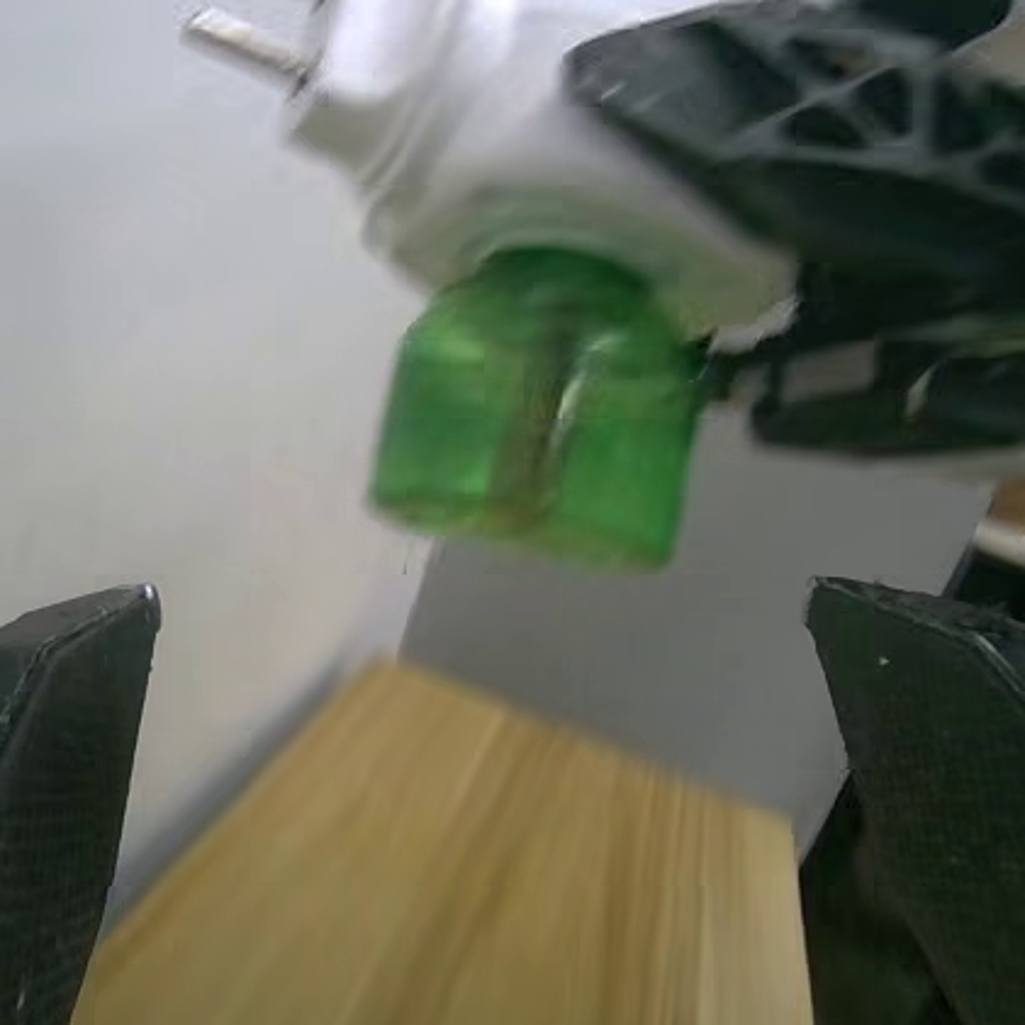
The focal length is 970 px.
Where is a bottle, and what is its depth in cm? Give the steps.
Position in the image: (544, 390)
Edge pixels: (396, 370), (692, 430)
Apparent span = √((692 − 396)² + (430 − 370)²) = 302 px
Real span ≈ 3.9 cm
Distance = focal length × real span ÷ apparent span = 970 × 3.9 ÷ 302 = 12.5 cm
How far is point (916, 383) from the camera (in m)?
0.137
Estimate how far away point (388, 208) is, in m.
0.118
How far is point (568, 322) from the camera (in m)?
0.115
